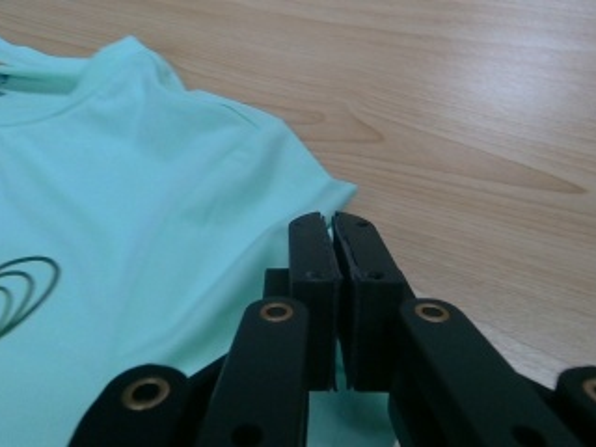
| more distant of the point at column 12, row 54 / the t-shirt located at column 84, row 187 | the point at column 12, row 54 |
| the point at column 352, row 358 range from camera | 77 mm |
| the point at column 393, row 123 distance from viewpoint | 162 mm |
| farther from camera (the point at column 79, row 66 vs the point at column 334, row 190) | the point at column 79, row 66 |
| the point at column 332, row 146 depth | 158 mm |
